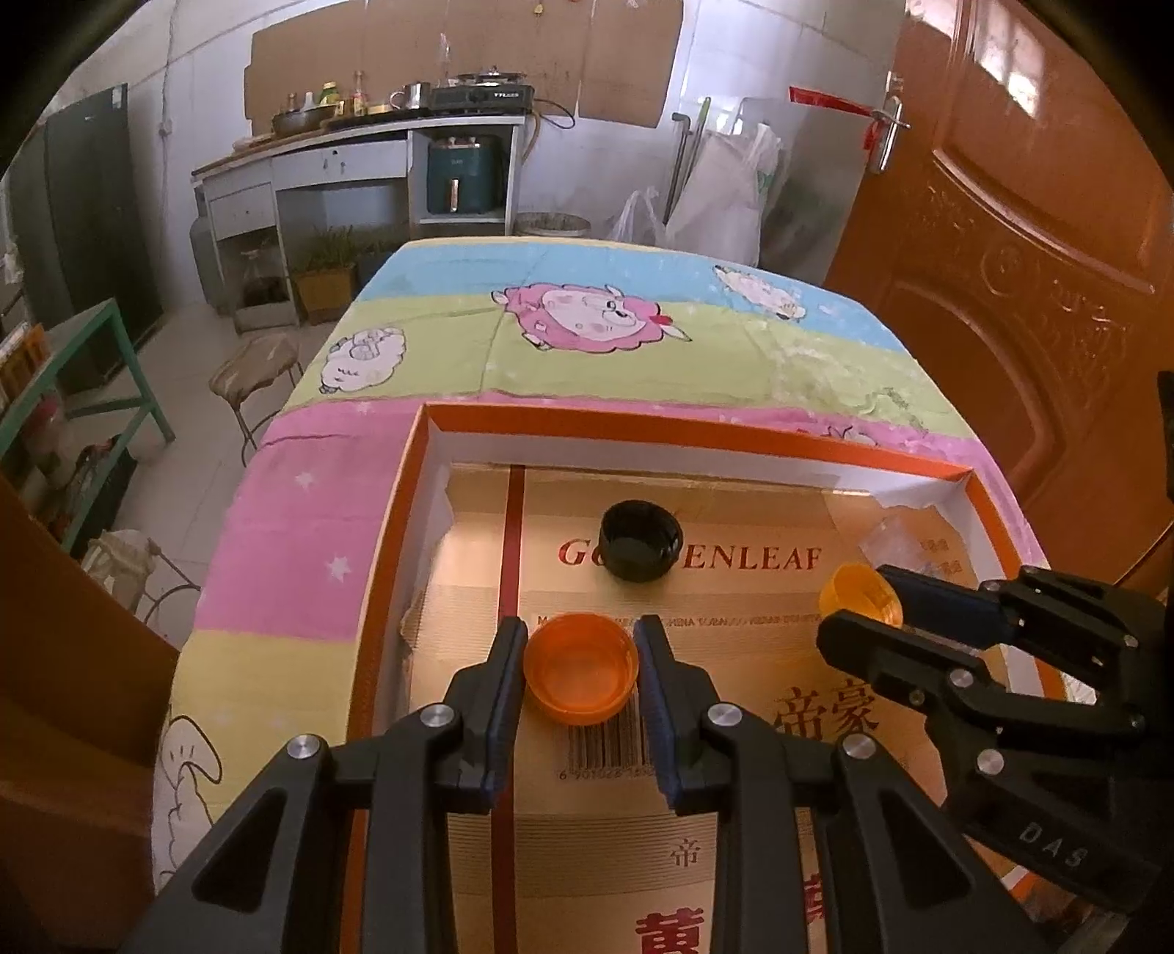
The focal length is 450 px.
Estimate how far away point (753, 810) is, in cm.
5.4
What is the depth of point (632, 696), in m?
0.130
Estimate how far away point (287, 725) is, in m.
0.110
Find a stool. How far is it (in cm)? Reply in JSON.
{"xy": [263, 359], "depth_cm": 82.7}
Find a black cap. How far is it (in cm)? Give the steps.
Position in the image: (642, 538)
Edge pixels: (599, 536), (681, 547)
Apparent size = √((681 - 599)² + (547 - 536)²) = 83 px
Physical size ≈ 3.0 cm
Distance = focal length × physical size / apparent size = 450 × 3.0 / 83 = 16.3 cm
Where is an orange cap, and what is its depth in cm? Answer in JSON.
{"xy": [580, 660], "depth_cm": 12.5}
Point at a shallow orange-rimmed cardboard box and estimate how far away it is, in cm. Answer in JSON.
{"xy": [450, 435], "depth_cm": 17.3}
